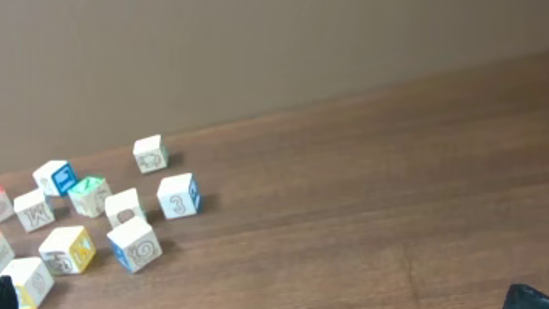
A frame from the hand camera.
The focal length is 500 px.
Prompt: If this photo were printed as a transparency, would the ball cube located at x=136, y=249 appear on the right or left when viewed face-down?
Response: right

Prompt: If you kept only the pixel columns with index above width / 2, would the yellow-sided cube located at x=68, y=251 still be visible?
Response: no

